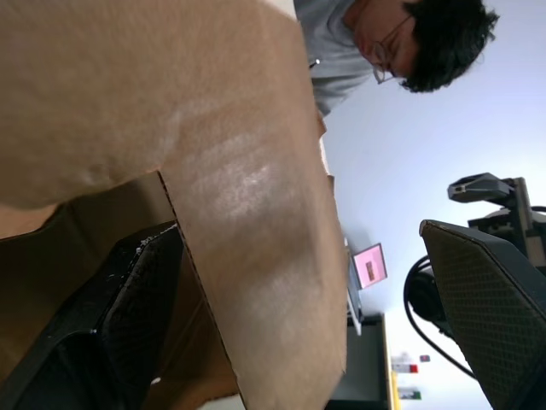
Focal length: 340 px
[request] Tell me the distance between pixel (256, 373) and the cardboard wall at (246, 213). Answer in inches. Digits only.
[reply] 1.4
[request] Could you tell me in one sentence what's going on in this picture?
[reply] A tilted close-up shows a brown cardboard surface with an opening in it, black gripper fingers at the left and right, and a dark-haired person in glasses and a grey shirt near a pale wall.
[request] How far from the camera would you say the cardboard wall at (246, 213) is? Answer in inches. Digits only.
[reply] 3.2
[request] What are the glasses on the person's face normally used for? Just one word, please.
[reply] Seeing
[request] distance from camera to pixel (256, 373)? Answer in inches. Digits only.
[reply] 3.0
